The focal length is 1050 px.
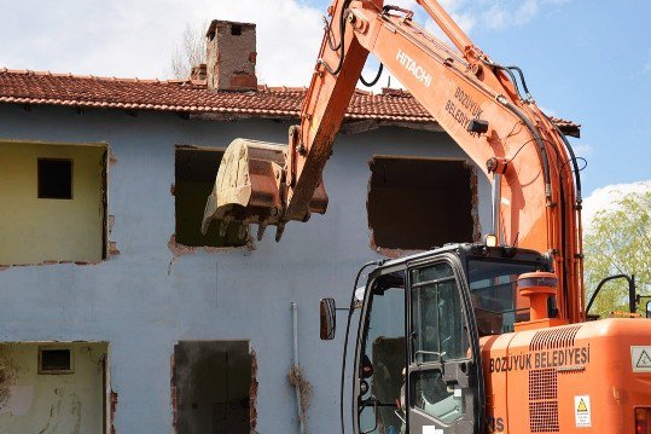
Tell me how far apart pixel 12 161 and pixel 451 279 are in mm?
10190

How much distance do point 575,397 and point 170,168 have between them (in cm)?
944

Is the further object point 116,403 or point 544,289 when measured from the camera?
point 116,403

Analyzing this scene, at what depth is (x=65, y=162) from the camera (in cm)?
1648

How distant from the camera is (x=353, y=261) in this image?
15.5 m

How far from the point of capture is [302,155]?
12979 mm

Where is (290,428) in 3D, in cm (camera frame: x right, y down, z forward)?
(-49, 298, 1473)

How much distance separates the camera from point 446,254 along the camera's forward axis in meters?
7.91

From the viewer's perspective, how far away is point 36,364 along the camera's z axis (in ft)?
52.3

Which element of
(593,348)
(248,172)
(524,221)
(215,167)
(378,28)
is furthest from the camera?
(215,167)

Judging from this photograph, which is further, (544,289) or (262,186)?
(262,186)

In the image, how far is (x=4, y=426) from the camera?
15.6 metres

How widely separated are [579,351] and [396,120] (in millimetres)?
8955

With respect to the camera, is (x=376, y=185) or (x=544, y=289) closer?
(x=544, y=289)

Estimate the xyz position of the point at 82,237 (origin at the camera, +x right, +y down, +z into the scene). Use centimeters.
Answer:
(-373, 32, 1633)

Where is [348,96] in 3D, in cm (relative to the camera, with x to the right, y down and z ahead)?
(27, -139, 1216)

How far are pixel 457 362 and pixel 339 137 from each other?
853 cm

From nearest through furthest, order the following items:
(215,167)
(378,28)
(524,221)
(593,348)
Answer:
(593,348)
(524,221)
(378,28)
(215,167)

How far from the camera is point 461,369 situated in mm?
7681

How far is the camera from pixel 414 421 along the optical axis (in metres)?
8.04

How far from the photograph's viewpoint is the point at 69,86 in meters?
16.4

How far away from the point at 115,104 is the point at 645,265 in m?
20.1

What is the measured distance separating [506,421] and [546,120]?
2.49 meters
